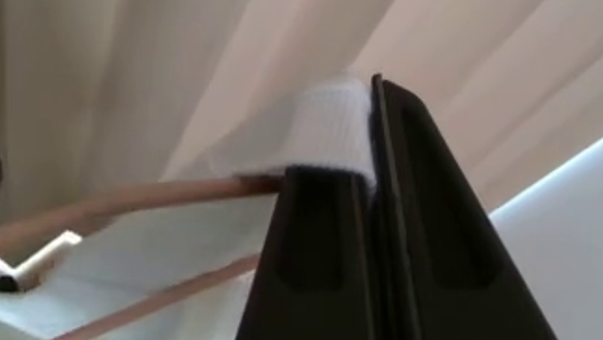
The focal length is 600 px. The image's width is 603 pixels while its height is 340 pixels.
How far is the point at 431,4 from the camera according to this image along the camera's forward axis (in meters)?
0.67

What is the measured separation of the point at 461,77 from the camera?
0.79m

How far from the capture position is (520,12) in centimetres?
68.5

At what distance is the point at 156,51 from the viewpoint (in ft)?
2.33

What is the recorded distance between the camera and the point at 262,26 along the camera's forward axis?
693mm

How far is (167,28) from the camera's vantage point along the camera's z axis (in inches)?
26.56

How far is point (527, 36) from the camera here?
0.73 metres
